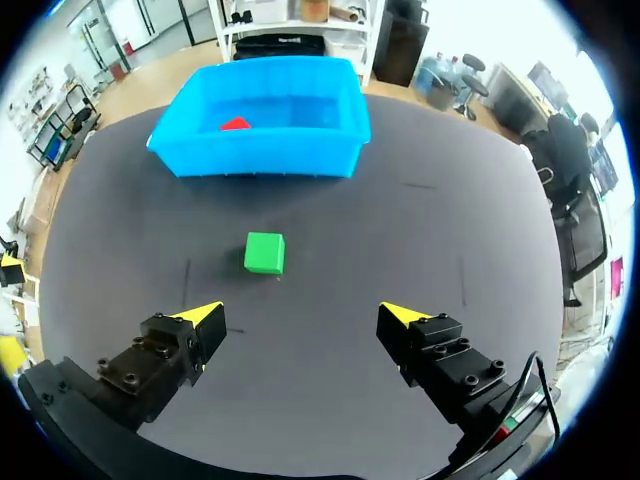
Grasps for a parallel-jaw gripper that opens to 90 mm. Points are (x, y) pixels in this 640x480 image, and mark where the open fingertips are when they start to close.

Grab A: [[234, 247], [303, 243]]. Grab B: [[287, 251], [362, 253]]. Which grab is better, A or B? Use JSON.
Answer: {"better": "A", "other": "finger_hits_object"}

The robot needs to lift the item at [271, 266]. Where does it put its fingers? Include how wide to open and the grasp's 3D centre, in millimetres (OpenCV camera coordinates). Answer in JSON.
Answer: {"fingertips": [[241, 255], [295, 257]], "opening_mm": 51, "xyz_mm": [-38, 22, 192]}

